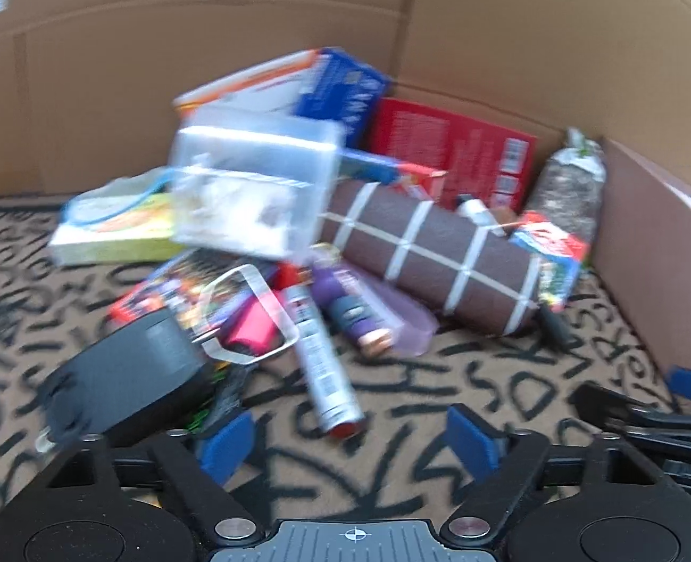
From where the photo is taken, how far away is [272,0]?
250mm

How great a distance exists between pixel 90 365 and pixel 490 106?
35.7 cm

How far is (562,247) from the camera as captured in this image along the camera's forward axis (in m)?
0.296

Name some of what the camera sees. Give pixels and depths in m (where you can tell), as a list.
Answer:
- marker [323, 360]: 0.192 m
- clear tub [251, 195]
- patterned counter [421, 382]: 0.207 m
- brown checked pouch [432, 258]: 0.239 m
- box [677, 269]: 0.240 m

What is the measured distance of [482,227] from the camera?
0.799 ft

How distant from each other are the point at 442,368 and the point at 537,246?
0.489ft

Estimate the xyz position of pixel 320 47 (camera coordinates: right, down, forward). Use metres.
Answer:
(-0.021, -0.190, 0.282)

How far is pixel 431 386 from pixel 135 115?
315mm

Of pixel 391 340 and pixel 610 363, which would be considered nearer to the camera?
pixel 391 340

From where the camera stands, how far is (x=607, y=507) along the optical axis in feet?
0.172

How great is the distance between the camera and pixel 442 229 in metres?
0.244

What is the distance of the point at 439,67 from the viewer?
0.981 feet

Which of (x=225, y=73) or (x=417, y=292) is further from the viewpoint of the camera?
(x=225, y=73)

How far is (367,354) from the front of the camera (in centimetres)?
21.9

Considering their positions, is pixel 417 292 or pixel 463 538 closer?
pixel 463 538

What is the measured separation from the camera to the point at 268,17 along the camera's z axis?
25.9 centimetres

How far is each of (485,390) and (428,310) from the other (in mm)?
66

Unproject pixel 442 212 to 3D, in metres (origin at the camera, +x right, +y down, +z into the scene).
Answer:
(0.063, -0.045, 0.251)
